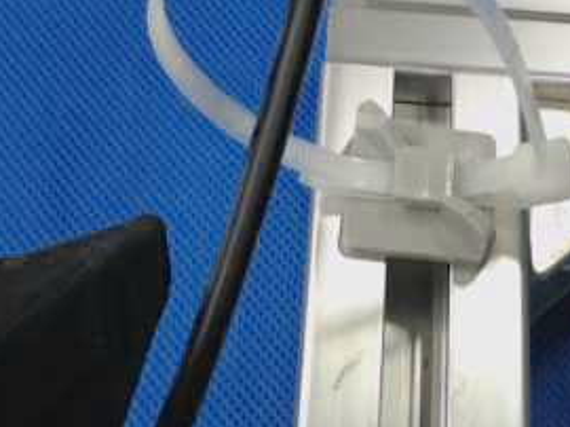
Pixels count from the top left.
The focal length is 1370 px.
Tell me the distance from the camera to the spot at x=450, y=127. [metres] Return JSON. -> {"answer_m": 0.190}
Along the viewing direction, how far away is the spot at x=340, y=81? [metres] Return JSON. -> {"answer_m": 0.194}
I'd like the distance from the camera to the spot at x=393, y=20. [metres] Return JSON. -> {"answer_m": 0.200}
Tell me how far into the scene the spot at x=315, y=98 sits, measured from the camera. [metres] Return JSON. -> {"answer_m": 0.228}
